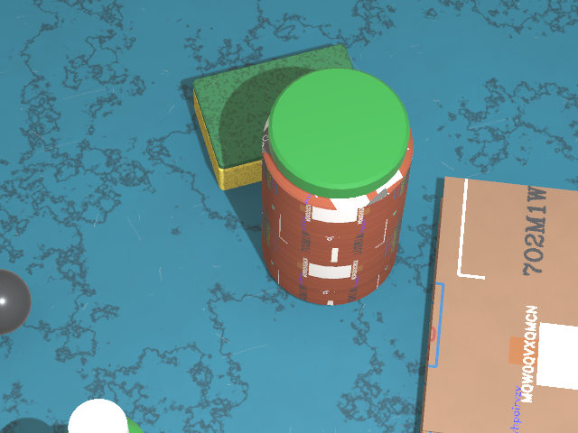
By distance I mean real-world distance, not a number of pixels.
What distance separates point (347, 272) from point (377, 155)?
4.08 inches

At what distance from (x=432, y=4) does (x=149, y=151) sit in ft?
0.716

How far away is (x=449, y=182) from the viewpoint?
1076 millimetres

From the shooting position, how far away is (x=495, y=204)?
106.9 centimetres

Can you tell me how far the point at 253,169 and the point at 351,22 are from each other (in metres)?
0.141

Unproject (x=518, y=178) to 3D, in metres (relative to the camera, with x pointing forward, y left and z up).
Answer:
(1.111, -0.147, 0.024)

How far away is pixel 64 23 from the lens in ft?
3.804

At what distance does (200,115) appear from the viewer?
1101 mm

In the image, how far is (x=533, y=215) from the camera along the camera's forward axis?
3.498 feet

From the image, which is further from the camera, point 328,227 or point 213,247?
point 213,247

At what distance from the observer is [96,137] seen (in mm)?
1119

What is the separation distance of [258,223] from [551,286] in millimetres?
187

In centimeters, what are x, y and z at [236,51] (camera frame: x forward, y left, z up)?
(115.1, 3.5, 10.9)

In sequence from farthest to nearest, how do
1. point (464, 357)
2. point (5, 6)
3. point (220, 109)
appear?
point (5, 6), point (220, 109), point (464, 357)

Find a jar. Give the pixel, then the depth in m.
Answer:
(334, 184), 0.935 m

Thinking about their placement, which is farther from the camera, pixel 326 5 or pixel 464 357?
pixel 326 5

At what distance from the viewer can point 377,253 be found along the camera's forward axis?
101.7 centimetres

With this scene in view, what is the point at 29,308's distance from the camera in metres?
1.039
